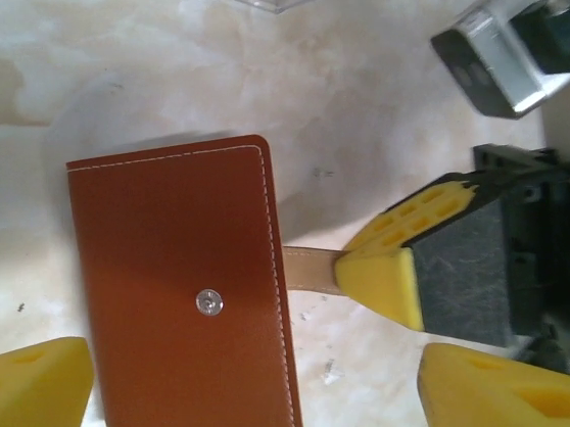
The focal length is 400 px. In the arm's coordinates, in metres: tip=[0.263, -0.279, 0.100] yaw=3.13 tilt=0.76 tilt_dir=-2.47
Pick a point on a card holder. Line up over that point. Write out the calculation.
Card holder: pixel (183, 302)
Spot straight below the gripper: (156, 309)
Error right in the picture ≈ 0.007 m
Error up in the picture ≈ 0.003 m
Picture right, in the arm's axes = (cos(yaw), sin(yaw)) = (cos(3.13), sin(3.13)) = (-1.000, 0.012)
Picture up, in the arm's axes = (-sin(yaw), cos(yaw)) = (-0.012, -1.000)
Move = error right * picture right + error up * picture up = 0.007 * (-1.000, 0.012) + 0.003 * (-0.012, -1.000) = (-0.007, -0.003) m
Target = tip + move = (0.263, -0.279) + (-0.007, -0.003) = (0.256, -0.282) m
Length of the move = sqrt((-0.007)^2 + (-0.003)^2) = 0.008 m
Lined up before moving (within 0.02 m)? 0.008 < 0.02, so yes
